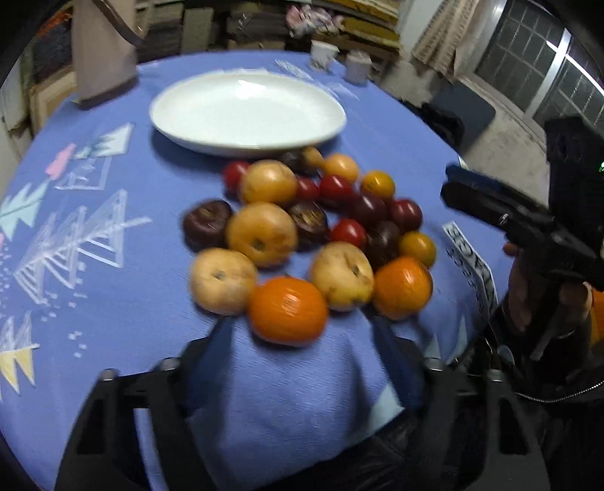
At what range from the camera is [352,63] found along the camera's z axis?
0.425 meters

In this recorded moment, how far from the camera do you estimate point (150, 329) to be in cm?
12.4

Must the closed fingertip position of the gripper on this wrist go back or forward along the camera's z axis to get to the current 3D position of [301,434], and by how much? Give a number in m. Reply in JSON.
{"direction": "back", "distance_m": 0.018}

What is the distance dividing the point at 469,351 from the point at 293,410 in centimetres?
16.7

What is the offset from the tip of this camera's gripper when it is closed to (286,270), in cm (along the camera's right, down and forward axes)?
(-1.1, -2.5, 3.9)

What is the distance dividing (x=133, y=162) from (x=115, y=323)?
0.592 ft

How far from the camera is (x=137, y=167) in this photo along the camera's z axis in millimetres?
191

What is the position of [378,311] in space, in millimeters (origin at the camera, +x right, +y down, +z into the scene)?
(54, 38, 156)

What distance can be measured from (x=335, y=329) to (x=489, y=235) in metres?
0.294

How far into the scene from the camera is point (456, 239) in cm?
23.7

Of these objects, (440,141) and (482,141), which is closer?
(440,141)

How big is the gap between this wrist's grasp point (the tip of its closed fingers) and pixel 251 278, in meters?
0.038

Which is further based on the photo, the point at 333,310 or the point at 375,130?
the point at 375,130

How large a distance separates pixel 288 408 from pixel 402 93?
1990mm

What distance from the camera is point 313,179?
225 mm

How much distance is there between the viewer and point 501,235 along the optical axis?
0.282 metres

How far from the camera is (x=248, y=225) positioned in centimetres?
14.2

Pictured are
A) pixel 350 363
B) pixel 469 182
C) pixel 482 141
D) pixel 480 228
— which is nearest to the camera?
pixel 469 182

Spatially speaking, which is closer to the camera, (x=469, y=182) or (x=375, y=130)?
(x=469, y=182)

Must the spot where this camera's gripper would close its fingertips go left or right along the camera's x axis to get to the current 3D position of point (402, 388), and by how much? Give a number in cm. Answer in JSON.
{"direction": "right", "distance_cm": 3.8}

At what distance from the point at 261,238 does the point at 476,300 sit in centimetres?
22.5

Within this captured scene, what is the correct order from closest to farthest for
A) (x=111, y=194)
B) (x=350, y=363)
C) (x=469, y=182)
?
(x=469, y=182) < (x=350, y=363) < (x=111, y=194)

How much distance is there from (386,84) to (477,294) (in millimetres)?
1951

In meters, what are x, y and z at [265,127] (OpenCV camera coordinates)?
(-0.046, -0.162, 0.254)

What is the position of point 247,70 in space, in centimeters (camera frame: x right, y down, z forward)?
(-12.7, -42.9, 39.4)

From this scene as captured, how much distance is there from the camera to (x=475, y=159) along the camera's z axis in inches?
41.87

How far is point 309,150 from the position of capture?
0.212 meters
